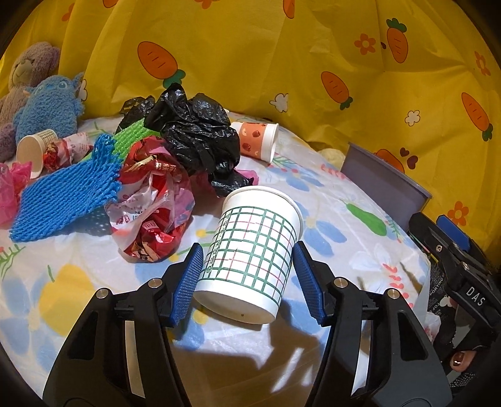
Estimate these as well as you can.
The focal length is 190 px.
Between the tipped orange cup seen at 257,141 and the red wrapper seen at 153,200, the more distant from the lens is the tipped orange cup.
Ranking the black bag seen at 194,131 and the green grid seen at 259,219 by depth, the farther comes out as the black bag.
